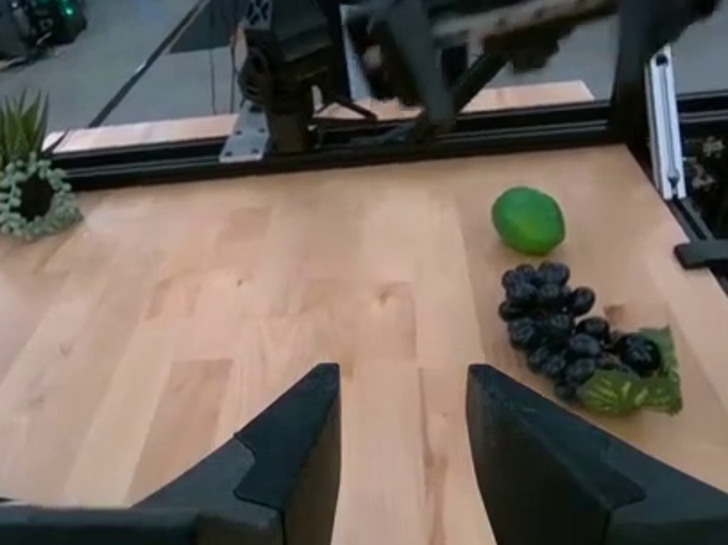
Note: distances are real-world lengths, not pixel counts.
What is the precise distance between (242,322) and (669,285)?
0.342 m

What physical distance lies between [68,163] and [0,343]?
30.5 cm

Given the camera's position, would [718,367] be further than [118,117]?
No

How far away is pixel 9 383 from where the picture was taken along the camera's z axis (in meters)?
0.447

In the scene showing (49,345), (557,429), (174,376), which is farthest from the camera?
(49,345)

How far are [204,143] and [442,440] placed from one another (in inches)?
19.42

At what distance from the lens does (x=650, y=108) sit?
1.888ft

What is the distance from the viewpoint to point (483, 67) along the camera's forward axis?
0.336 metres

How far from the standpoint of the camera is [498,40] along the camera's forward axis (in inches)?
12.53

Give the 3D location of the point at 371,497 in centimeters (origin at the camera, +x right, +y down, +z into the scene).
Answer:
(0.4, 13.5, 34.0)

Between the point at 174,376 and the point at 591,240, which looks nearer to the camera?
the point at 174,376

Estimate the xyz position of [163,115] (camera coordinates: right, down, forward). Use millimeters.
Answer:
(-1098, -859, 3155)

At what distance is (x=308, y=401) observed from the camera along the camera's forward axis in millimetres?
86

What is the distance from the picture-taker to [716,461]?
336mm

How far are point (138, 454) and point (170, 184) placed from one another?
1.257ft

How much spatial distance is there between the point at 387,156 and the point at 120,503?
45.0 cm

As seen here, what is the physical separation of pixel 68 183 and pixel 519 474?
722mm

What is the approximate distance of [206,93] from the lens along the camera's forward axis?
335.1 cm

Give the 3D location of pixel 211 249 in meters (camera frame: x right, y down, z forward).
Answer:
(-0.150, -0.023, 0.566)

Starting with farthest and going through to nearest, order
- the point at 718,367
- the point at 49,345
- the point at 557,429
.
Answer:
the point at 49,345, the point at 718,367, the point at 557,429

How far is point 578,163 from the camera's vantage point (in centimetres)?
61.9

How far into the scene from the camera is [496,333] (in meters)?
0.436
